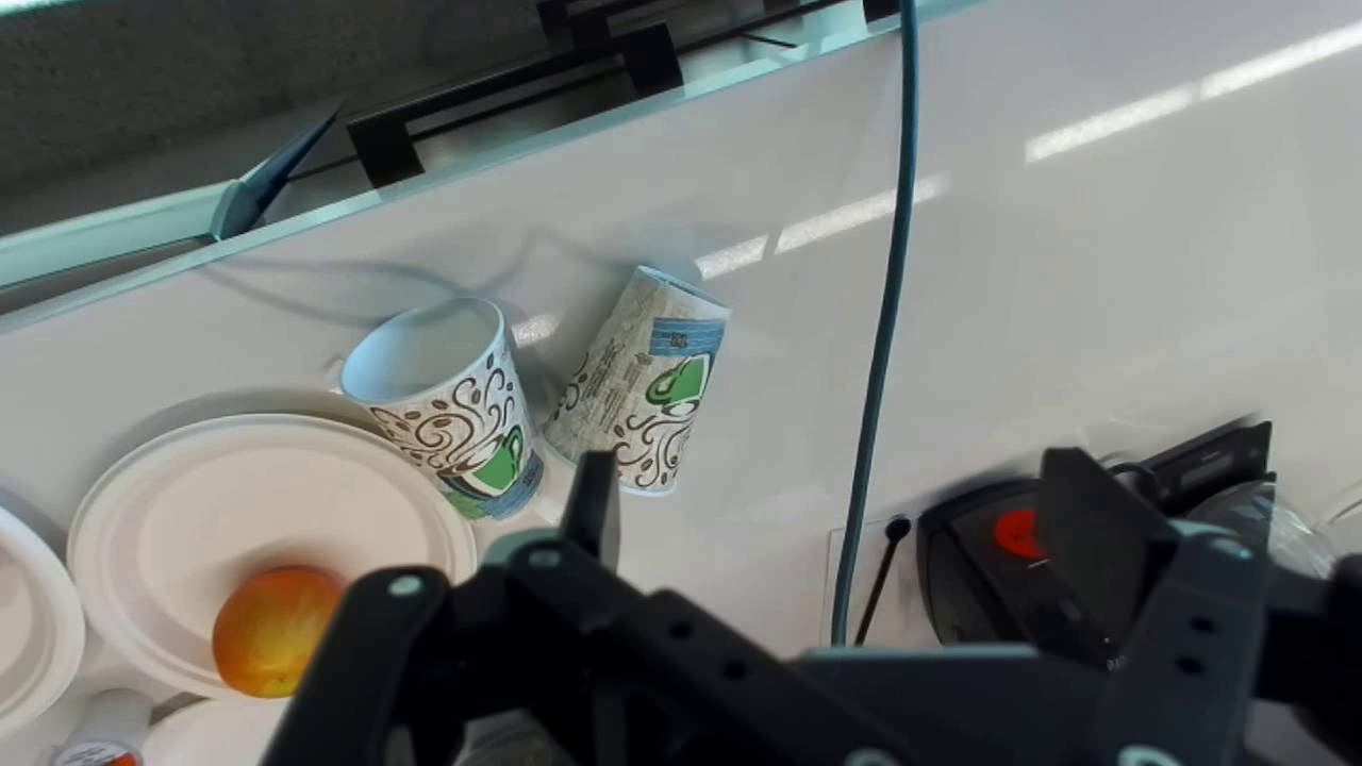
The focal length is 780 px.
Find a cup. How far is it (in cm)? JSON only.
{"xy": [428, 373], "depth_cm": 39.1}
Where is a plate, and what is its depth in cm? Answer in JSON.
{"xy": [252, 493], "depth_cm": 46.8}
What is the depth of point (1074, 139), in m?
0.503
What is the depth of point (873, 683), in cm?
9.2
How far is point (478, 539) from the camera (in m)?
0.523
